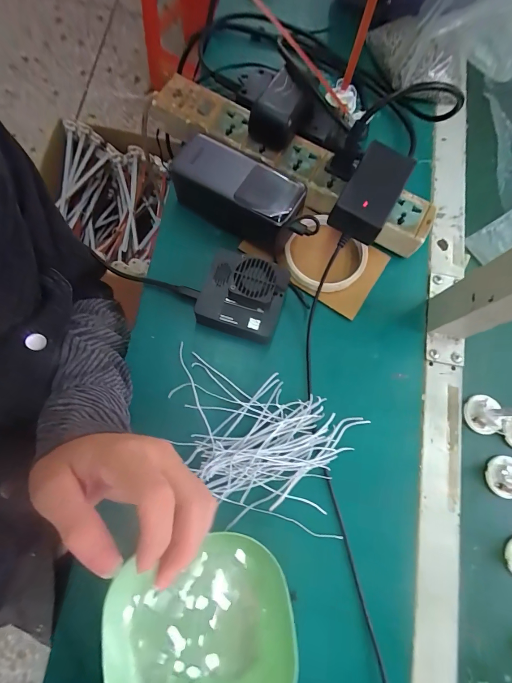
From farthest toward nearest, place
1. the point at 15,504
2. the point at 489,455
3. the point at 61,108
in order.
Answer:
the point at 61,108 → the point at 489,455 → the point at 15,504

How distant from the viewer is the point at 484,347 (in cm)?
65.5

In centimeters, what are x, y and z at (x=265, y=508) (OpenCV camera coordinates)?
(0.8, 15.0, 29.5)

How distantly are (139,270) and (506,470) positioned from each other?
84.1 cm

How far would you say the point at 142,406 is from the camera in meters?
0.32

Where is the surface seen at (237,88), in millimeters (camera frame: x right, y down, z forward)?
(-22, -290, 389)

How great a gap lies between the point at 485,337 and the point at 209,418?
1.935ft

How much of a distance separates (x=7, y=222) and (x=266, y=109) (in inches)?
10.29

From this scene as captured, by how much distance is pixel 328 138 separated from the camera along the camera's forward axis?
0.37 meters

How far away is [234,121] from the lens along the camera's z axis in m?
0.35

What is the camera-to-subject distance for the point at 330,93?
38.6cm

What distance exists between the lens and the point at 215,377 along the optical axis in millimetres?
319

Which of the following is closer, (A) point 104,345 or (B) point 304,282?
(A) point 104,345

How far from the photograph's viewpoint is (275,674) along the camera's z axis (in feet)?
0.83

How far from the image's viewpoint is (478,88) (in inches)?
17.77

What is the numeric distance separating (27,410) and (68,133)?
97.5 cm

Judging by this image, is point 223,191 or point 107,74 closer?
point 223,191

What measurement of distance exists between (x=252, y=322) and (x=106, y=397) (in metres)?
0.14

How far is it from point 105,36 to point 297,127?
1562mm

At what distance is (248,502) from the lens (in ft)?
0.97

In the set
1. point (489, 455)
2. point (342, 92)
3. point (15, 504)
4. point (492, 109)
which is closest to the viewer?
point (15, 504)

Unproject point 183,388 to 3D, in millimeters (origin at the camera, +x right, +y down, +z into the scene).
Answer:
(-70, 45, 316)

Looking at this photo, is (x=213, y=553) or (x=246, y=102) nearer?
(x=213, y=553)
